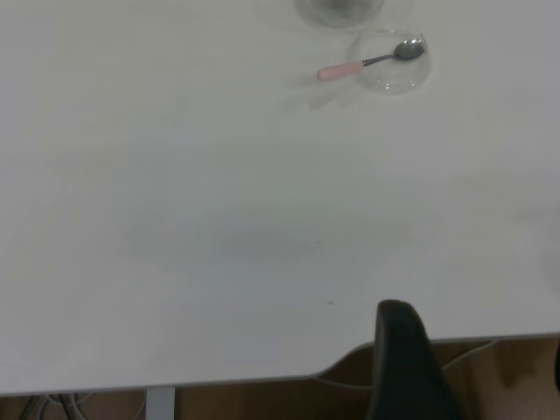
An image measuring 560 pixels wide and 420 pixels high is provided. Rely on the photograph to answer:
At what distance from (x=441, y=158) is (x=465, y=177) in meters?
0.030

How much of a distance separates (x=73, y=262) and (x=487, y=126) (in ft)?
1.396

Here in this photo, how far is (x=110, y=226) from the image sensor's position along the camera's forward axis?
501 mm

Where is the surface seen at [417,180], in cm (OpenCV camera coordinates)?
(12.9, -3.5, 52.6)

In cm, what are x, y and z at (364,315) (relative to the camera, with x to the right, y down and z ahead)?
(6.8, 8.7, 46.9)

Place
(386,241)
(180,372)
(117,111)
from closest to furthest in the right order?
(180,372)
(386,241)
(117,111)

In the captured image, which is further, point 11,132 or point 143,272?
point 11,132

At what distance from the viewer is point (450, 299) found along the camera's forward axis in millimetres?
476

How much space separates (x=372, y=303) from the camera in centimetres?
47.3

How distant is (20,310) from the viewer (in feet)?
1.530

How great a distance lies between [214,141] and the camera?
0.543m

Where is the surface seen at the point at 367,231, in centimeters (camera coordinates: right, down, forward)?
(7.7, 1.4, 50.3)

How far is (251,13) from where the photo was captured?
61.6 centimetres

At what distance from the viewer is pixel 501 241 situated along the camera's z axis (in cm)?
50.0

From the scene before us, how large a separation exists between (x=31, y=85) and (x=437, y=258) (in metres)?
0.449

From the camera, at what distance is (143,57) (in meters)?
0.587

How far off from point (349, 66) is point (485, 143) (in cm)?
16.4

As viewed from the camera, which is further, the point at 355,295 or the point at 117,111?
the point at 117,111

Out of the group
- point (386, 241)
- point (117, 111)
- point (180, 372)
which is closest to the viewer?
point (180, 372)

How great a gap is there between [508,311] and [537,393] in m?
0.864

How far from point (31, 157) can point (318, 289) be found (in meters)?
0.308

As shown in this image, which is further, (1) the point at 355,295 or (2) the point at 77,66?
(2) the point at 77,66

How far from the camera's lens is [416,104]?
0.565 meters
